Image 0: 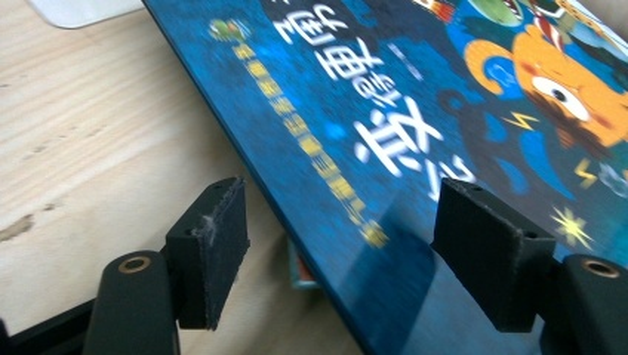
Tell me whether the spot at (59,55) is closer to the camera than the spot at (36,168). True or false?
False.
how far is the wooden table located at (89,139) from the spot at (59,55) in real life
4.7 centimeters.
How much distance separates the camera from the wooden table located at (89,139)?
13.2 centimeters.
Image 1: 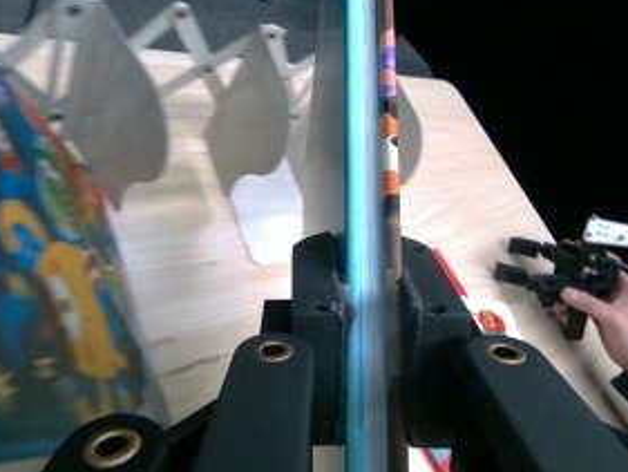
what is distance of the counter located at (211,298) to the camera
41.0 centimeters.
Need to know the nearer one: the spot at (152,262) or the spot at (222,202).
The spot at (152,262).
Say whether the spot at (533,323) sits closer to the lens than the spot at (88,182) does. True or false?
False.
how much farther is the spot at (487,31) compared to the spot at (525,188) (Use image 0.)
6.8 centimeters.
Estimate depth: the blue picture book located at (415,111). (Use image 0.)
14.2 centimeters.
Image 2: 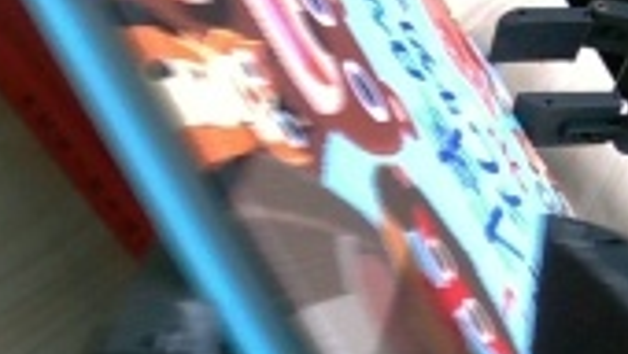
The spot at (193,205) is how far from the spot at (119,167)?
11.2 centimeters.
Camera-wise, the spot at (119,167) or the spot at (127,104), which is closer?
The spot at (127,104).
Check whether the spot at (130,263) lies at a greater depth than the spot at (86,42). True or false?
True.
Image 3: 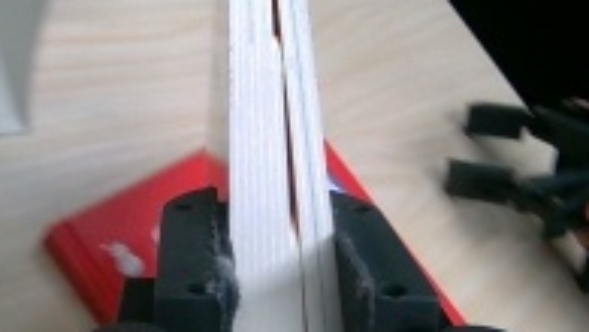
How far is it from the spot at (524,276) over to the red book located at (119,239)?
29.2 centimeters.
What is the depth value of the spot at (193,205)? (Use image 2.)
7.6 centimeters.
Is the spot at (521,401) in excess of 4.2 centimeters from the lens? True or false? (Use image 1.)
True.
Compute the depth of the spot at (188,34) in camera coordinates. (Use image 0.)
12.5 centimeters.
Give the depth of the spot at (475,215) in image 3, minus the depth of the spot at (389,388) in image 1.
36.5 centimeters.
